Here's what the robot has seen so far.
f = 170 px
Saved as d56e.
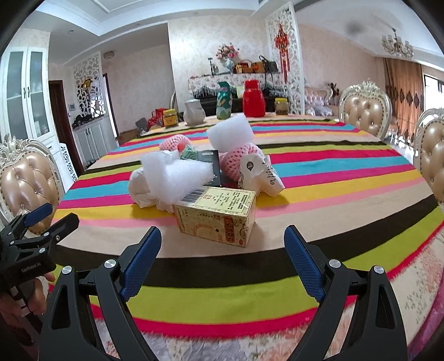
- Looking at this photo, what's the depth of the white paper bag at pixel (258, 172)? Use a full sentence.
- The distance from the camera to the white paper bag at pixel (258, 172) comes out to 26 cm.
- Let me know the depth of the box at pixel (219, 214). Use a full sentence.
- The box at pixel (219, 214) is at a depth of 19 cm.
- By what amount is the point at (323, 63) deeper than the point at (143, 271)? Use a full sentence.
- Relative to the camera, the point at (323, 63) is deeper than the point at (143, 271) by 249 cm.
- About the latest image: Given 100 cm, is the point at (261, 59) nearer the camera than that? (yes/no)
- no
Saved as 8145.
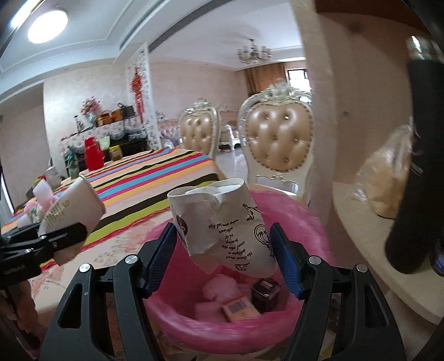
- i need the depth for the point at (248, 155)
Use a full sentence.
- The range from the camera to the point at (248, 155) is 104 cm.
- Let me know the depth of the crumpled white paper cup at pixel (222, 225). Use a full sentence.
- From where the picture was taken, the crumpled white paper cup at pixel (222, 225) is about 9 cm away.
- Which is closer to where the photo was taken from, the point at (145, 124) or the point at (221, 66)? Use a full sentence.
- Checking the point at (145, 124) against the point at (221, 66), the one with less depth is the point at (145, 124).
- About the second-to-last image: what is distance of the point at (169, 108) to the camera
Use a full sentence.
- The camera sees the point at (169, 108) at a depth of 273 cm.
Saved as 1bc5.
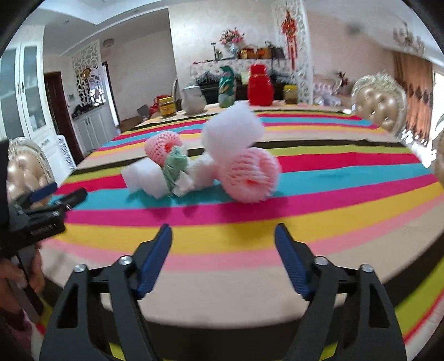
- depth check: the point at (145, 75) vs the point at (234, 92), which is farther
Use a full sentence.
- When the point at (145, 75) and the point at (234, 92) are compared by camera distance, the farther is the point at (145, 75).
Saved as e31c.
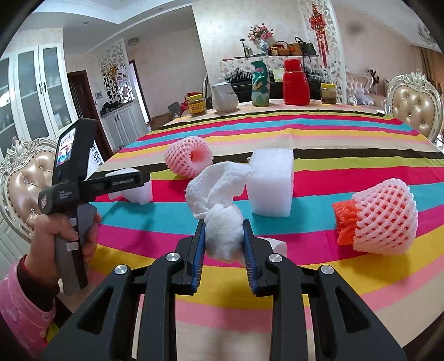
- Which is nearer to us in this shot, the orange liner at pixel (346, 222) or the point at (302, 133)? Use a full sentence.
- Of the orange liner at pixel (346, 222) and the point at (302, 133), the one in front from the camera's view is the orange liner at pixel (346, 222).
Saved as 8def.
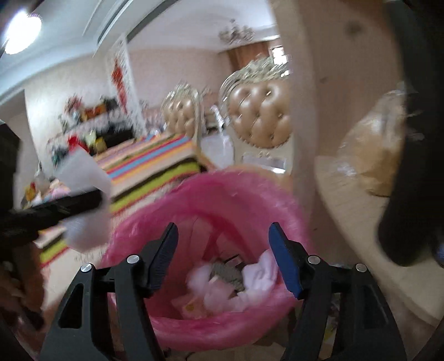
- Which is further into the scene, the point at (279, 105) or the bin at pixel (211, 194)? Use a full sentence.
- Of the two, the point at (279, 105) and the bin at pixel (211, 194), the farther is the point at (279, 105).
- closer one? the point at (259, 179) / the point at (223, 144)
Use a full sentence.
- From the camera's viewpoint, the closer of the point at (259, 179) and the point at (223, 144) is the point at (259, 179).
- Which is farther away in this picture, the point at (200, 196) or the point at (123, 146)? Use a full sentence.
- Seen from the camera, of the point at (200, 196) and the point at (123, 146) the further one is the point at (123, 146).
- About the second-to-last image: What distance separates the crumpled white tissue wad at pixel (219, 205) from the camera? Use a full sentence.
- The estimated depth of the crumpled white tissue wad at pixel (219, 205) from the camera is 12 cm.
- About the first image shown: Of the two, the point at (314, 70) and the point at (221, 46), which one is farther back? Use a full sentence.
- Between the point at (221, 46) and the point at (314, 70), the one that lies farther from the camera is the point at (314, 70).
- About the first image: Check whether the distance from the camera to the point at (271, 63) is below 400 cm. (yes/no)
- yes
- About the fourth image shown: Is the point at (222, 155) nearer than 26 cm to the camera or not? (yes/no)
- no
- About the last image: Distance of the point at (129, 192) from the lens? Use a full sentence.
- Seen from the camera, the point at (129, 192) lies at a depth of 35 cm.
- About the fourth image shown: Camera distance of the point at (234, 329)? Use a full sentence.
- Along the camera's viewing axis, the point at (234, 329) is 11 cm out.
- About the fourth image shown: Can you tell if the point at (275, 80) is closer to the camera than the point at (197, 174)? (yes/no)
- no
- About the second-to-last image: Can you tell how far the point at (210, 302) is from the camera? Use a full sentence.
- From where the picture was taken, the point at (210, 302) is about 13 cm away.
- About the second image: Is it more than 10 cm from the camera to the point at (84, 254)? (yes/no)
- yes
